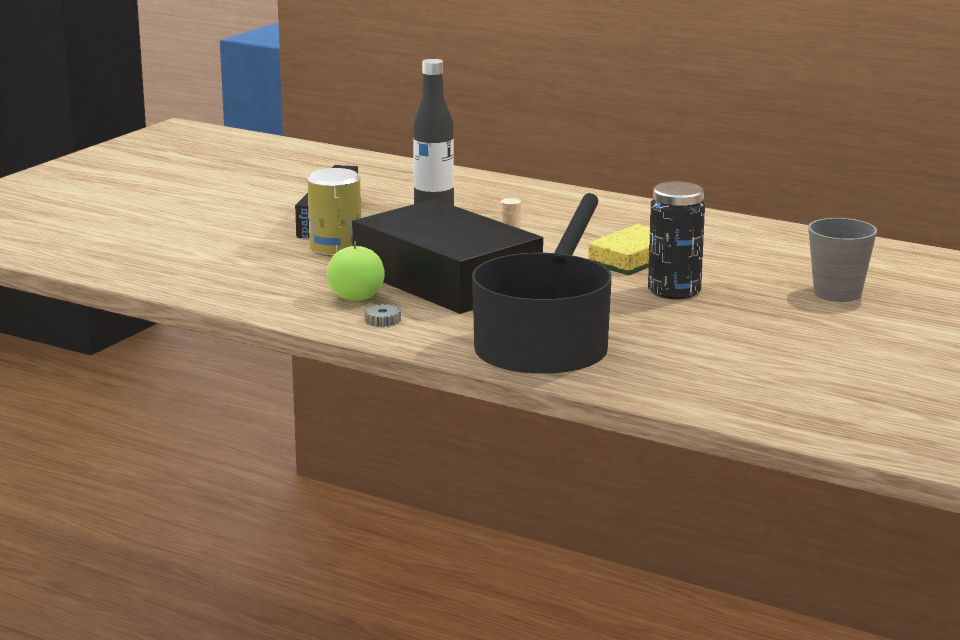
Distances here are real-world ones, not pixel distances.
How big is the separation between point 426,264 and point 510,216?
0.24 metres

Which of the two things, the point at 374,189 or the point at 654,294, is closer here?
the point at 654,294

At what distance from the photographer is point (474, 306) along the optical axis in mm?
2248

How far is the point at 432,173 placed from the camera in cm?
274.7

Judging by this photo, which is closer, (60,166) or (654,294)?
(654,294)

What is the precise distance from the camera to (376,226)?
8.201ft

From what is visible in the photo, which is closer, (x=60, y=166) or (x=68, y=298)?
(x=68, y=298)

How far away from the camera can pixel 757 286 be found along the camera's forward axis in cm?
249.2

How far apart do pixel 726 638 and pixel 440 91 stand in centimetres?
116.8

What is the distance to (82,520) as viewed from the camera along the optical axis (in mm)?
3699

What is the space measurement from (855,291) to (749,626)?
105.8 centimetres

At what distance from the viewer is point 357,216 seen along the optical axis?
2602 millimetres

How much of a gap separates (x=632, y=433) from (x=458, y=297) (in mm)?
377

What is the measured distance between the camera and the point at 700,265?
2.44 meters

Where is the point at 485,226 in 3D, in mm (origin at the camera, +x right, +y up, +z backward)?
(7, 126, -2499)

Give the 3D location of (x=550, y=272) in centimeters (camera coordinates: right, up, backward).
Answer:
(8.9, 6.0, -233.7)

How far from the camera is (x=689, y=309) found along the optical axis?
241.1cm

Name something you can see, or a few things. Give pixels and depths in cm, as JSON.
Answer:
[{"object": "jar", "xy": [676, 240], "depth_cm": 241.0}, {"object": "cup", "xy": [840, 257], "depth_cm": 240.5}]
